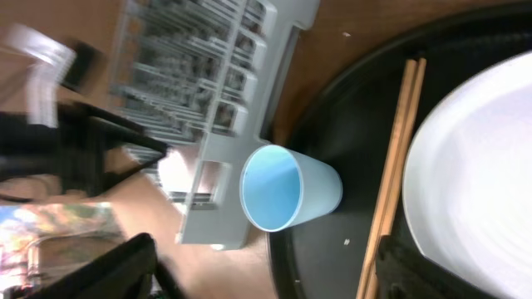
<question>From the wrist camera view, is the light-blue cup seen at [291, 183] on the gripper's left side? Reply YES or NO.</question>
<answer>NO.</answer>
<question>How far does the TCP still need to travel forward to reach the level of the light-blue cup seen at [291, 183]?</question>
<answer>174 millimeters.</answer>
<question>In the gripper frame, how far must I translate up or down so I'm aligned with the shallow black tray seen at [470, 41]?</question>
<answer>Up 61 millimeters.</answer>
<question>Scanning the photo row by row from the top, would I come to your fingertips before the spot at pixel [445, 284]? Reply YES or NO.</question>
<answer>YES.</answer>
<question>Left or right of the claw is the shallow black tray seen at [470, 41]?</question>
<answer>Right.</answer>
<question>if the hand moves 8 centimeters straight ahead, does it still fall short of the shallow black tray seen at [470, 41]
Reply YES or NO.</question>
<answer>YES.</answer>
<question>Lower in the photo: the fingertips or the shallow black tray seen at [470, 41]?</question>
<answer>The fingertips.</answer>
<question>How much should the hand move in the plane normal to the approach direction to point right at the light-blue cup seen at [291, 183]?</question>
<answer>Right 28 millimeters; down 82 millimeters.</answer>
